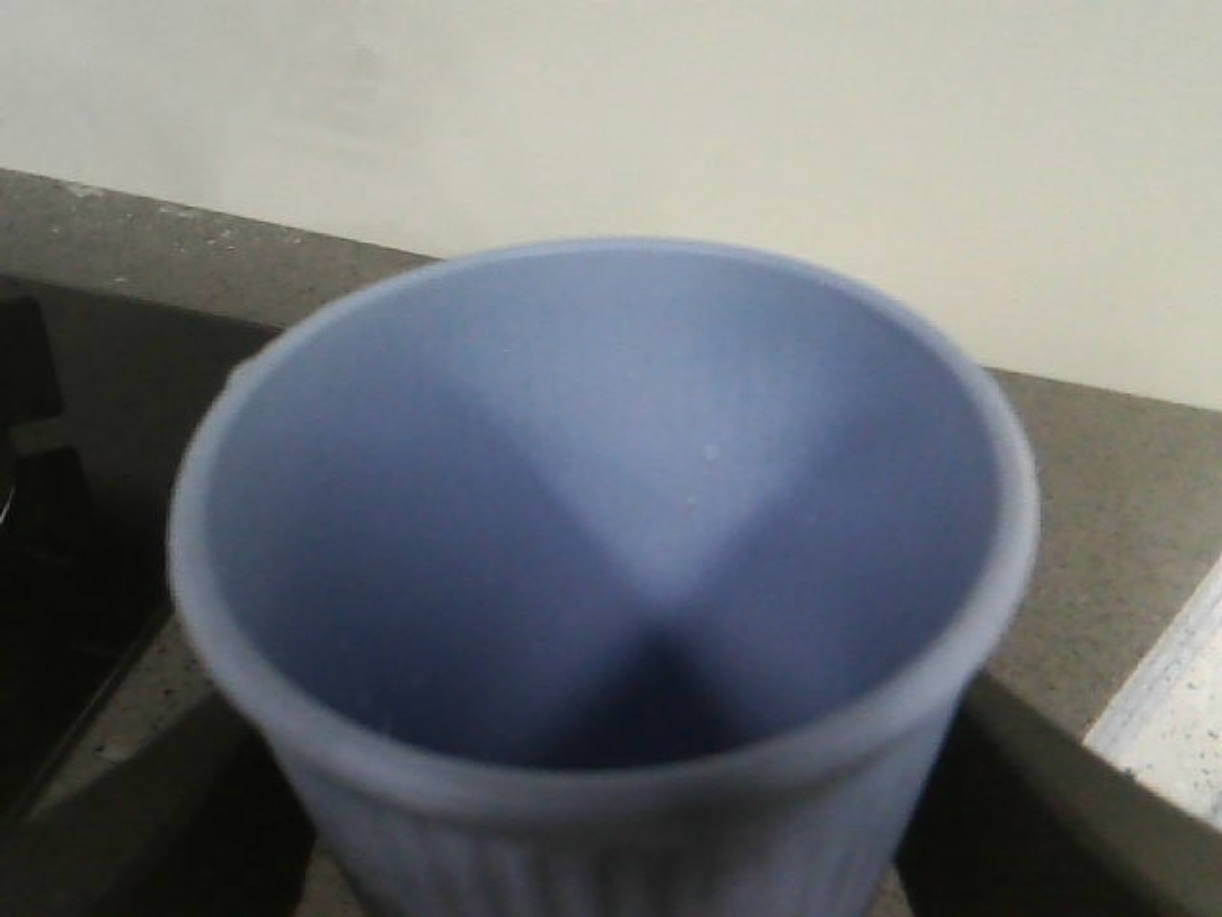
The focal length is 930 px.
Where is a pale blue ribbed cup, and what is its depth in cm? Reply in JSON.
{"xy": [611, 518], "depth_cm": 13.1}
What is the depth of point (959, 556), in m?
0.087
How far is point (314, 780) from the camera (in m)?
0.069
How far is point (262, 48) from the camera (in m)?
0.460
